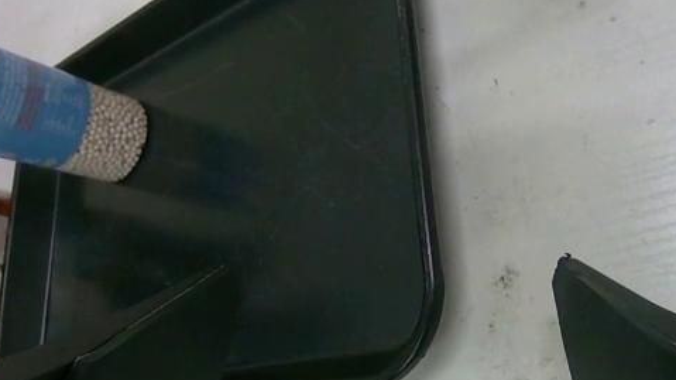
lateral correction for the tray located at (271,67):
Left
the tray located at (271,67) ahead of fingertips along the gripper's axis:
17 centimeters
